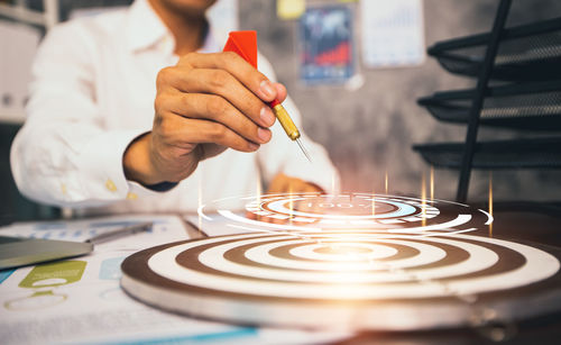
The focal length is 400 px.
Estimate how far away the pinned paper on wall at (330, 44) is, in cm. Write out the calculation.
Opposite edges: (327, 5), (327, 83)
Actual size ≈ 32.4 cm
Size in the image = 83 - 5 = 78 px
Depth = focal length · actual size / size in the image = 400 · 32.4 / 78 = 166.2 cm
